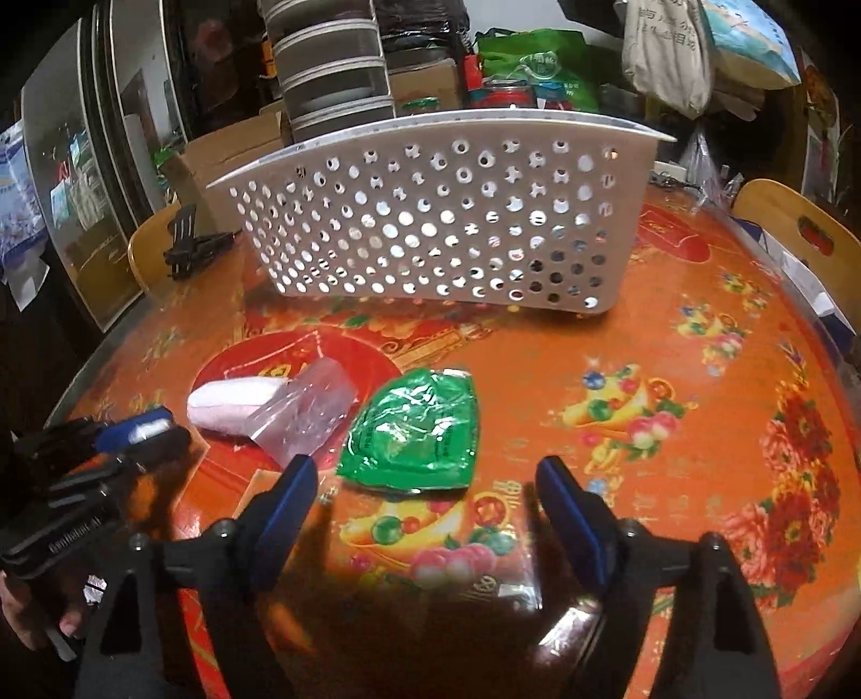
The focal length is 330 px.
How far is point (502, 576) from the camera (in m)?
0.111
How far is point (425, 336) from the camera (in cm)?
21.3
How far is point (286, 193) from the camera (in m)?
0.173
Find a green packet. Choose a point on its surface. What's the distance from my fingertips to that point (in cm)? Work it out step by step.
Where the fingertips would meet: at (430, 459), depth ≈ 12.9 cm
Green packet: at (417, 430), depth ≈ 14.2 cm
Forward = object depth - fingertip depth = 14.2 - 12.9 = 1.3 cm
Right of the fingertips ≈ -0.5 cm
Down from the fingertips ≈ -0.9 cm
Straight-line distance = sqrt(forward^2 + right^2 + down^2) = sqrt(1.3^2 + (-0.5)^2 + (-0.9)^2) = 1.7 cm
